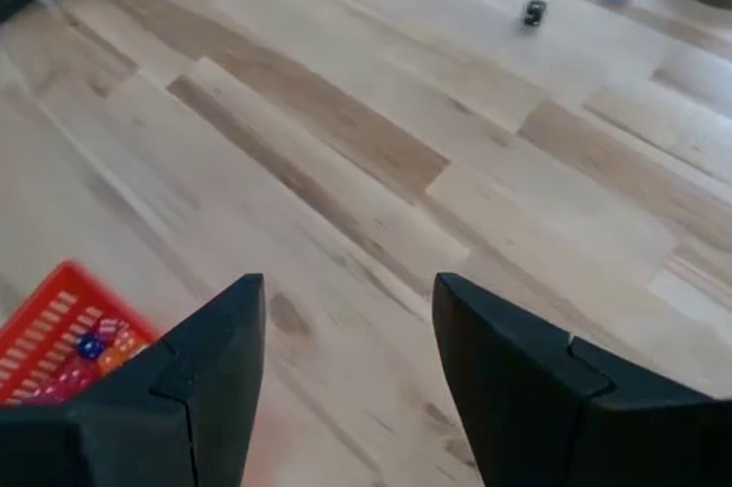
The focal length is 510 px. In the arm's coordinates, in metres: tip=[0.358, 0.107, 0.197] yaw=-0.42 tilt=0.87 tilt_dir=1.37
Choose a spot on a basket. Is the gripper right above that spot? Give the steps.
Basket: pixel (21, 360)
Spot straight below the gripper: (418, 404)
Error right in the picture ≈ -0.235 m
Error up in the picture ≈ 0.023 m
Picture right, in the arm's axes = (cos(yaw), sin(yaw)) = (cos(-0.42), sin(-0.42)) = (0.913, -0.408)
Picture up, in the arm's axes = (-sin(yaw), cos(yaw)) = (0.408, 0.913)
Move = error right × picture right + error up × picture up = -0.235 × (0.913, -0.408) + 0.023 × (0.408, 0.913) = (-0.205, 0.117) m
Goal = tip + move = (0.358, 0.107) + (-0.205, 0.117) = (0.153, 0.224) m
Distance to move = √((-0.205)² + 0.117²) = 0.236 m
Lined up (within 0.02 m)? 0.236 ≥ 0.02, so no
